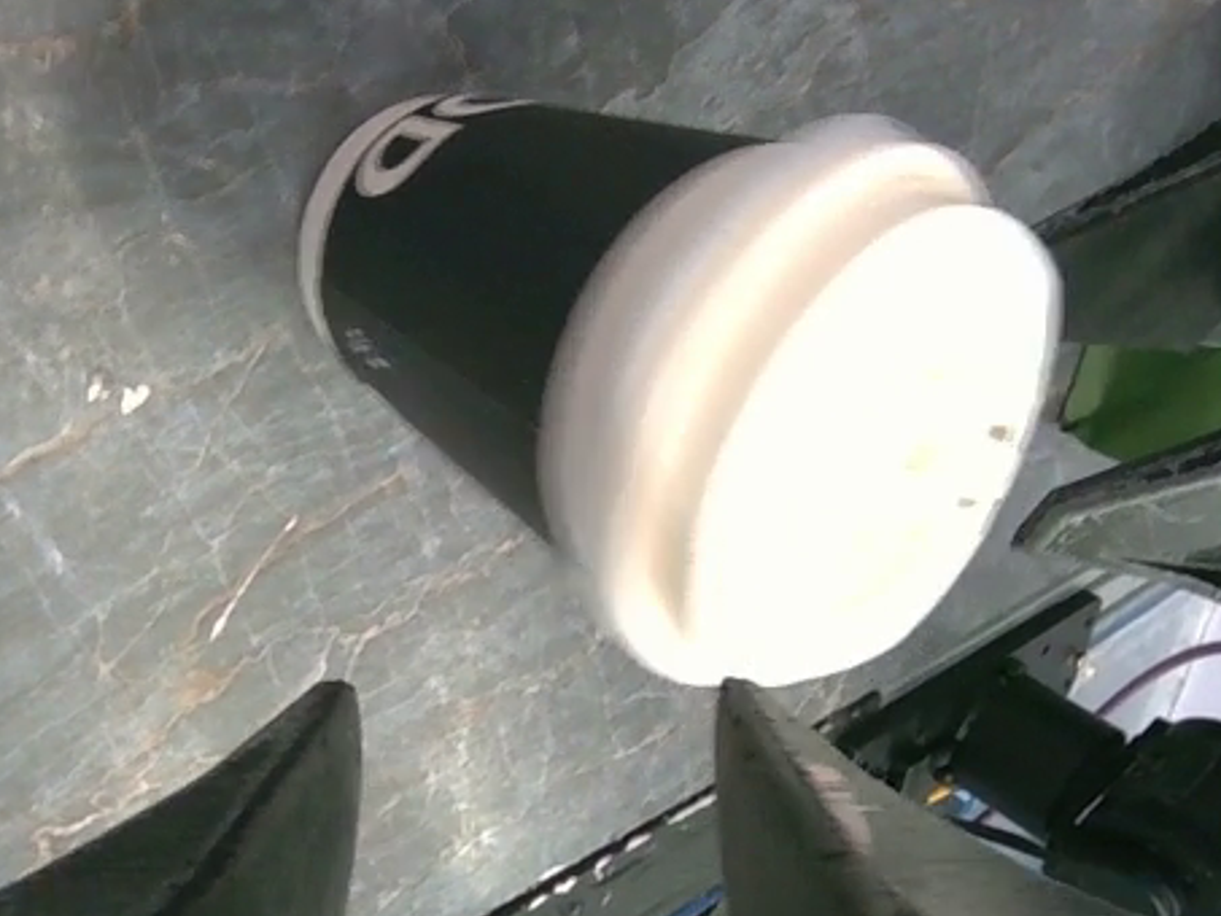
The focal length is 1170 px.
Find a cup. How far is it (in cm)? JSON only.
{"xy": [707, 330], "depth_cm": 14.6}
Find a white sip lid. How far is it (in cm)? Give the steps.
Position in the image: (801, 370)
Opposite edges: (650, 669), (926, 144)
Size in the image = √((926 − 650)² + (669 − 144)²) = 593 px
True size ≈ 8.2 cm
Depth = focal length × true size ÷ size in the image = 1170 × 8.2 ÷ 593 = 16.2 cm
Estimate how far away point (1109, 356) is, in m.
0.46
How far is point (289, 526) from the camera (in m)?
0.26
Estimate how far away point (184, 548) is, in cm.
24.7
